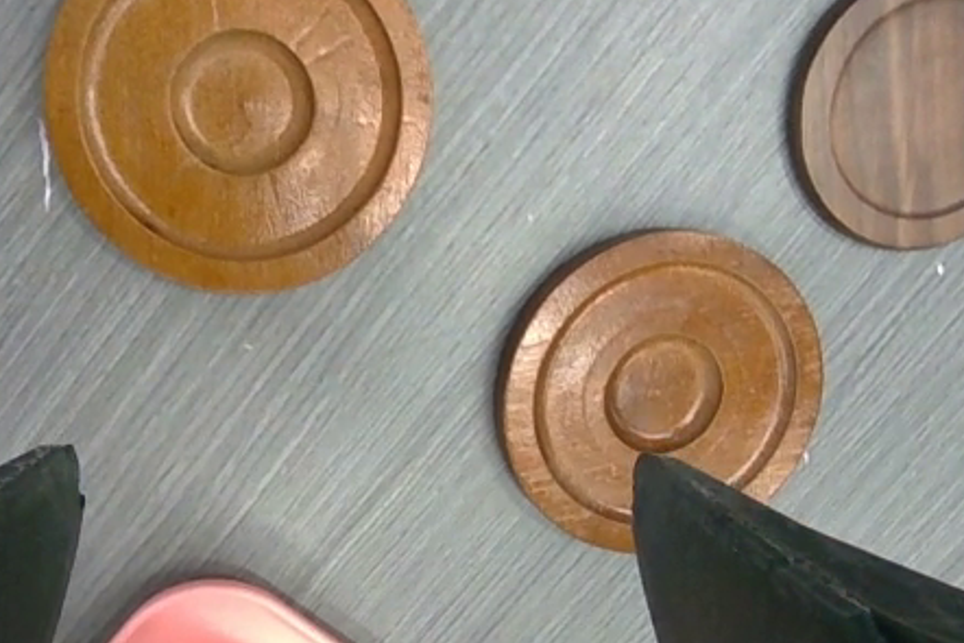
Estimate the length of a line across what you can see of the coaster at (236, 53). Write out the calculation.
True size ~ 10.7 cm
Edges: (46, 95), (430, 95)
Apparent size = 430 - 46 = 384 px
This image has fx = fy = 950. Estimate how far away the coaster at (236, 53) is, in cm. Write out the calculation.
Distance from the camera = focal length * true size / apparent size = 950 * 10.7 / 384 = 26.5 cm
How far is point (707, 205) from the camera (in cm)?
30.3
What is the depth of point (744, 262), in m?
0.298
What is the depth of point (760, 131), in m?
0.299
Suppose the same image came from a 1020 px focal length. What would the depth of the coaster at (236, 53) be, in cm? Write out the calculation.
Distance from the camera = focal length * true size / apparent size = 1020 * 10.7 / 384 = 28.4 cm
